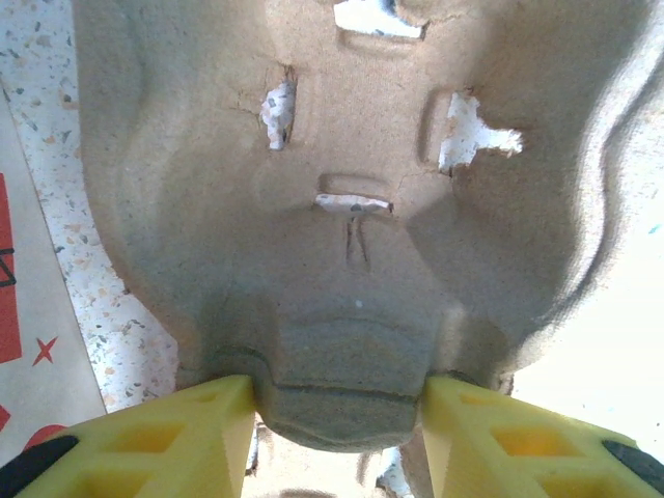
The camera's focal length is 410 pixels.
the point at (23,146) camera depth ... 11 centimetres
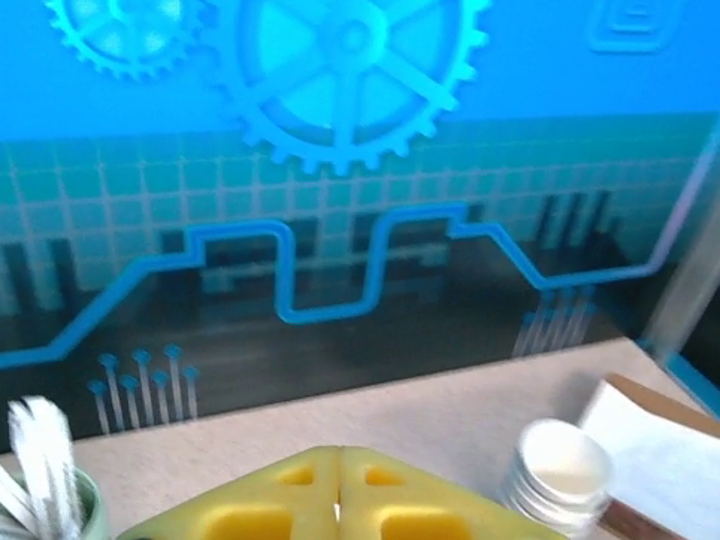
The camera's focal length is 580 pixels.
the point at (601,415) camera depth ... 81 centimetres
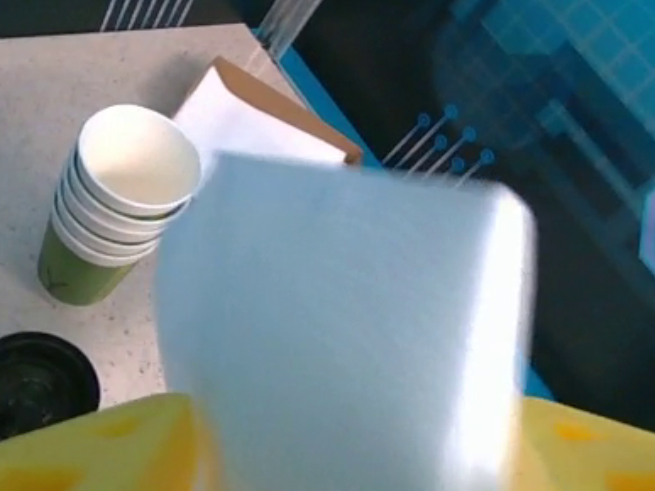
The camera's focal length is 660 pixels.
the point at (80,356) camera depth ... 49 centimetres
